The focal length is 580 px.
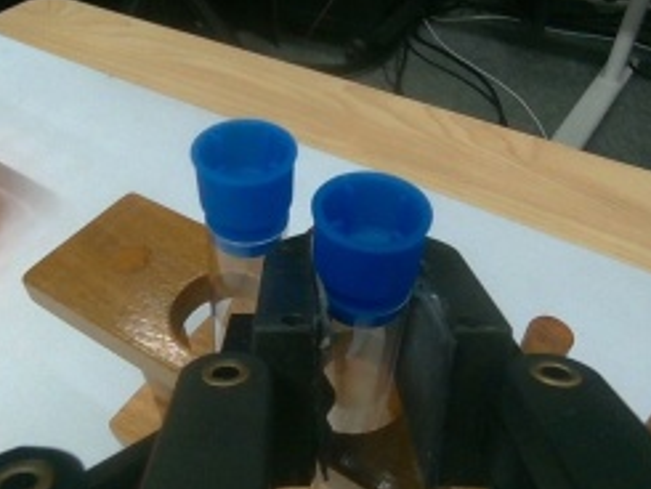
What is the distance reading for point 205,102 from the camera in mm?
371

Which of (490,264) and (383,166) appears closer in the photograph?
(490,264)

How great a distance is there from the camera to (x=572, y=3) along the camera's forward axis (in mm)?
1829

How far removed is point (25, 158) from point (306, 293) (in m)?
0.275

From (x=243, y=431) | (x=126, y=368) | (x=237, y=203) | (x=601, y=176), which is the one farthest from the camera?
(x=601, y=176)

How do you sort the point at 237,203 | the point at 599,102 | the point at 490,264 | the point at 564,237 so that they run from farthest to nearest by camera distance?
the point at 599,102
the point at 564,237
the point at 490,264
the point at 237,203

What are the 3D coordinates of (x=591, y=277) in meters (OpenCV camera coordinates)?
(0.106, 0.013, 0.235)

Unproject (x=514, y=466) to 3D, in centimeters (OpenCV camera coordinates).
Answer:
(2.2, 2.6, 6.9)

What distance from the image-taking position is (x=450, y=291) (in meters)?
0.081

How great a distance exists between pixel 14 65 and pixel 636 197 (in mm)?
381

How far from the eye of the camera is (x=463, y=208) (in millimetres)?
265

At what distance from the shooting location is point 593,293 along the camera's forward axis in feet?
0.753

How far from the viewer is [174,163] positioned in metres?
0.293

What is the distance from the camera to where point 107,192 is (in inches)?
10.94

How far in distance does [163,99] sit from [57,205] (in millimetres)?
99

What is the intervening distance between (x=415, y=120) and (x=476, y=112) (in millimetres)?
1167

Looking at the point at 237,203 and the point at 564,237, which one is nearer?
the point at 237,203

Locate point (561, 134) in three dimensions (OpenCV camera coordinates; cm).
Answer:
(52.8, -24.7, 132.0)

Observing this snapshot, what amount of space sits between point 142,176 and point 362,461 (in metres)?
0.234

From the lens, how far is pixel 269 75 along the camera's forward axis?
39.3 cm

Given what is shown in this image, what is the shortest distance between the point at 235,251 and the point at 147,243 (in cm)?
5.7

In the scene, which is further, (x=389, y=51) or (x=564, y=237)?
(x=389, y=51)

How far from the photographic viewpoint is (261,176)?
3.39 inches
